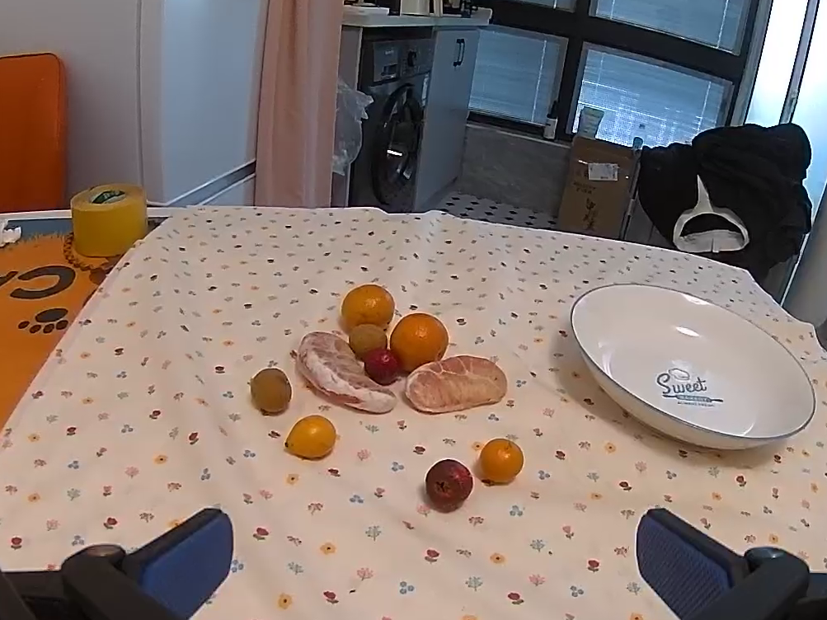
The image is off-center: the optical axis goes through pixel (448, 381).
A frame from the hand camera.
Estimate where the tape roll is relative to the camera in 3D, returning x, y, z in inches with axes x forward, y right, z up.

(20.0, -12.3, 5.8)

